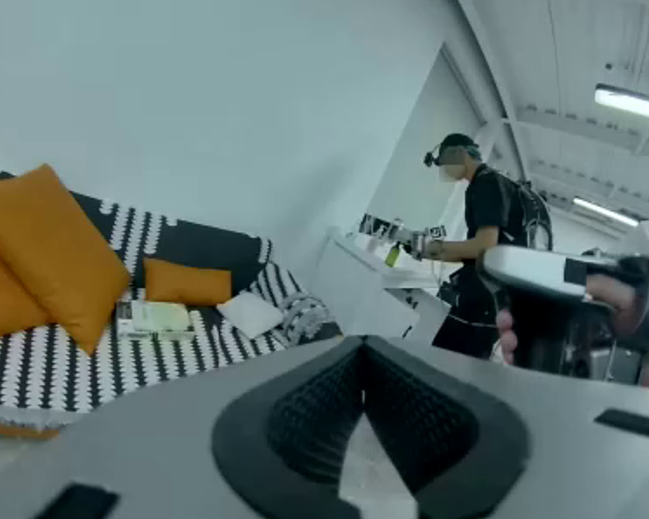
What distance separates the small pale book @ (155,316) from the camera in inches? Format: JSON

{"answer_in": 33.5}

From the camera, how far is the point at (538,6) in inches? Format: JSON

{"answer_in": 36.3}

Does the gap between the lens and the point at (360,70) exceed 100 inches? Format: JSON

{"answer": false}

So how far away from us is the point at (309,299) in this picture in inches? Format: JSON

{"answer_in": 45.5}

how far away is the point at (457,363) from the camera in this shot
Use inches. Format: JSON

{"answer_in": 3.4}

